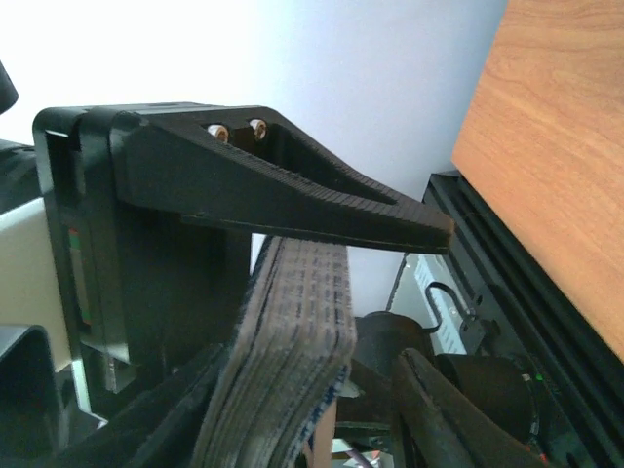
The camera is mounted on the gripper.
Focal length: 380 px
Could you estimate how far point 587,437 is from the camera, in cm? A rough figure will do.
Maybe 22cm.
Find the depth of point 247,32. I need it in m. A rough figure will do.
Its depth is about 0.42m.
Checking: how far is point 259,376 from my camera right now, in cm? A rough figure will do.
Maybe 6cm.
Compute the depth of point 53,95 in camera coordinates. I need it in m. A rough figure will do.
I'd estimate 0.45m.
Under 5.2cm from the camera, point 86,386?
no
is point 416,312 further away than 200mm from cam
yes
